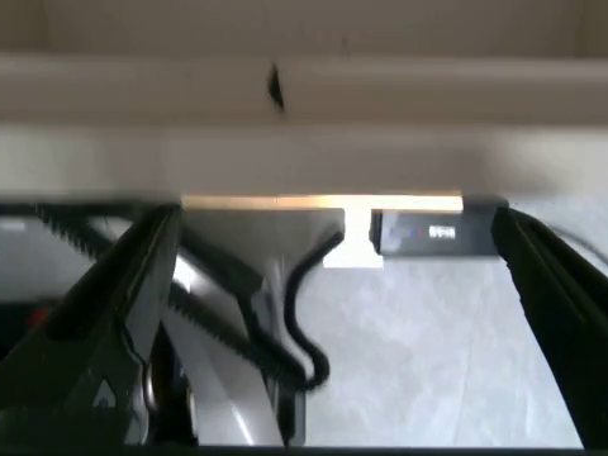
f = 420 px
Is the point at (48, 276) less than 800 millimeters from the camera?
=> Yes
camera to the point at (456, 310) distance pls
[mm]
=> 742
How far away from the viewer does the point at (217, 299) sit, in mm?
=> 451
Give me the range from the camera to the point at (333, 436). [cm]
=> 88.5
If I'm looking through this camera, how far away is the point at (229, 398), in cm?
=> 49.9
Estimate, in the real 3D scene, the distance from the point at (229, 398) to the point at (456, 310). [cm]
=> 44.1
